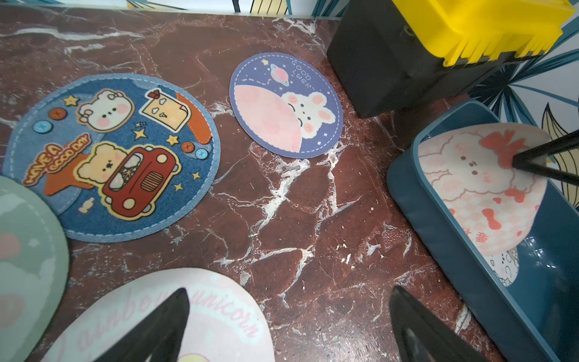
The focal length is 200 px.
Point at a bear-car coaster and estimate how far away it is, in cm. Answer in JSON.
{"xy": [113, 148], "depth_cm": 20.8}
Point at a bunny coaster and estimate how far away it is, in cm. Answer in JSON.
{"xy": [491, 195], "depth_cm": 26.5}
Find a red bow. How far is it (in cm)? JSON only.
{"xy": [495, 141], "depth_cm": 27.6}
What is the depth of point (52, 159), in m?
0.189
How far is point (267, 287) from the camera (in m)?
0.210
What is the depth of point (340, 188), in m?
0.282
